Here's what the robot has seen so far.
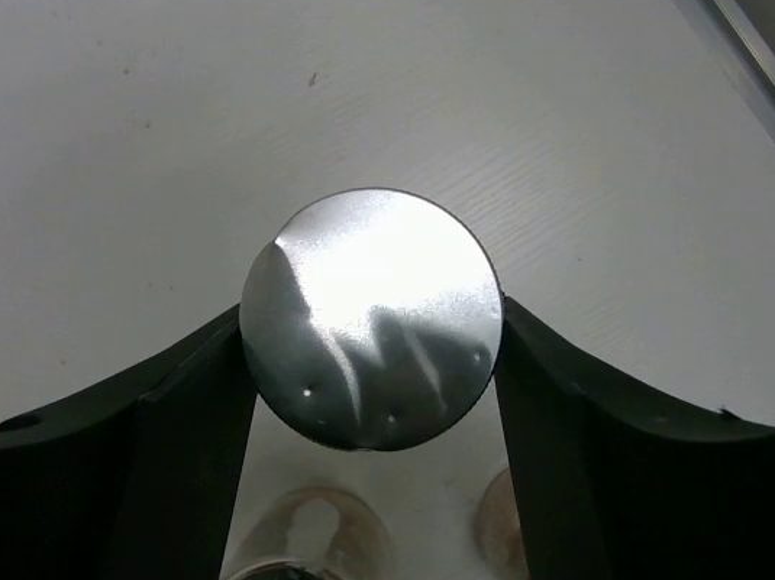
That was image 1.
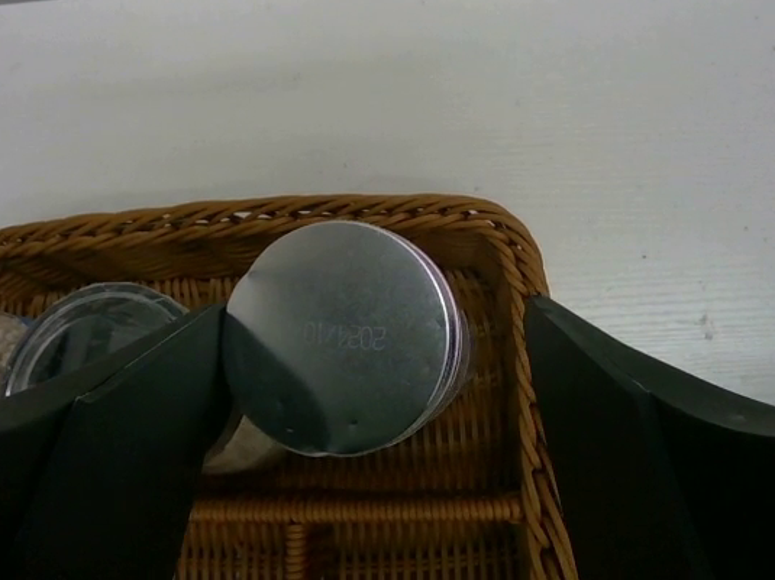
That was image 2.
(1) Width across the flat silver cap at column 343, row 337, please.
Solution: Maybe 0.057 meters.
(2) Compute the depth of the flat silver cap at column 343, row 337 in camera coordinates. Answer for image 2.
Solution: Estimated at 0.133 meters.
